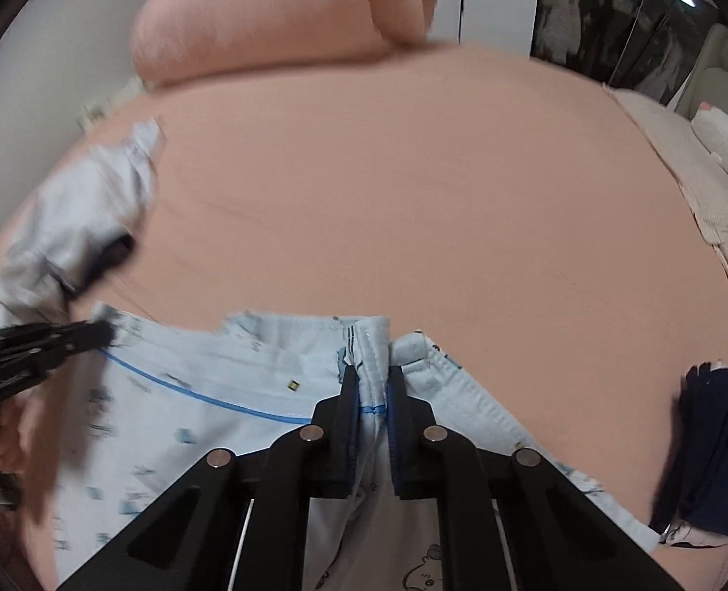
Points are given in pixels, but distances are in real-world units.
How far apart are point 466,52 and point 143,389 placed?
34.88 inches

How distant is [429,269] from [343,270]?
55 millimetres

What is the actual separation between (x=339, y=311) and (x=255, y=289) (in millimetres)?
61

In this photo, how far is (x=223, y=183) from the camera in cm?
26.9

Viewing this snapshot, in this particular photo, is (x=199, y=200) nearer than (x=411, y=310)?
No

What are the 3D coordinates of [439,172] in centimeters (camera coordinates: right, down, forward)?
(6.6, -10.9, 24.6)

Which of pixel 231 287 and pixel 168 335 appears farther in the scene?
pixel 231 287

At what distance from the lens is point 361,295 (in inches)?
7.22

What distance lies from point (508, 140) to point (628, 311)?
0.726ft

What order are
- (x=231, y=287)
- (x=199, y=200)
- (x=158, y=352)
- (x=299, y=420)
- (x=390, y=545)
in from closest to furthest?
1. (x=390, y=545)
2. (x=299, y=420)
3. (x=158, y=352)
4. (x=231, y=287)
5. (x=199, y=200)

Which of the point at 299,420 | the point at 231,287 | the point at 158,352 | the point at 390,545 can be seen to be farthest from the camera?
the point at 231,287

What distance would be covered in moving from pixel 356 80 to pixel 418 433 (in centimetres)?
51.7

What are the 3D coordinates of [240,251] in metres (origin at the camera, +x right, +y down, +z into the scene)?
(-0.093, -0.033, 0.213)

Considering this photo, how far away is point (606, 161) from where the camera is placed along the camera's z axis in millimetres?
262

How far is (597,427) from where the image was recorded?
0.122m

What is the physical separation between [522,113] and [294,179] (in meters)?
0.325

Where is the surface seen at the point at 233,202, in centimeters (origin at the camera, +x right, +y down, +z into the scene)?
(-11.9, -8.4, 24.8)

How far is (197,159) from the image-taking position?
312 mm

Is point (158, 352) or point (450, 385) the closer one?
point (450, 385)

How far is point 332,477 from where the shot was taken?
0.064 meters

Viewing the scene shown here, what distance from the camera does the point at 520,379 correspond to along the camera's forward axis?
0.478 ft

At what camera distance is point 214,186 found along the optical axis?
0.269 m

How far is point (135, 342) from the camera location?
0.519 feet
